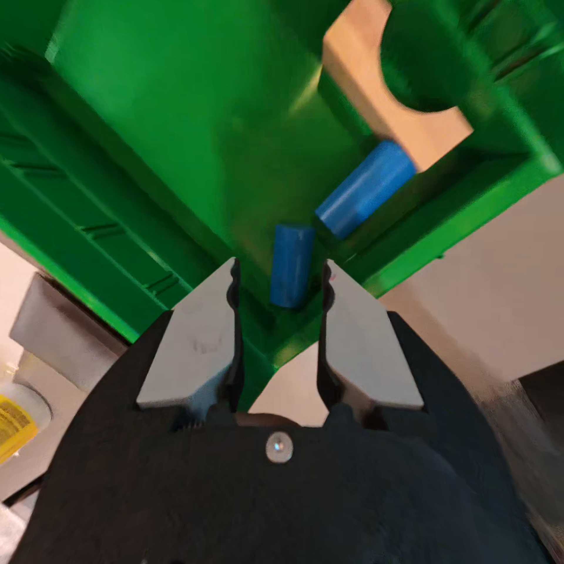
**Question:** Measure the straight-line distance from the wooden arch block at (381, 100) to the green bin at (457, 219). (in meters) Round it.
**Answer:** 0.08 meters.

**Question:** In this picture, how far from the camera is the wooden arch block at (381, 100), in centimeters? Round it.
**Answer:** 13 centimeters.

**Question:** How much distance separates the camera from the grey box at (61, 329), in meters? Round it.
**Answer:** 0.26 meters.

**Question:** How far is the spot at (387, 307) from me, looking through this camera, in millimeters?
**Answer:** 205 millimeters.

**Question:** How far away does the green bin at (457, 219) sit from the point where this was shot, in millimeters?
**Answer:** 129 millimeters.

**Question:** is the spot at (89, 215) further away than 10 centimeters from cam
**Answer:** Yes.

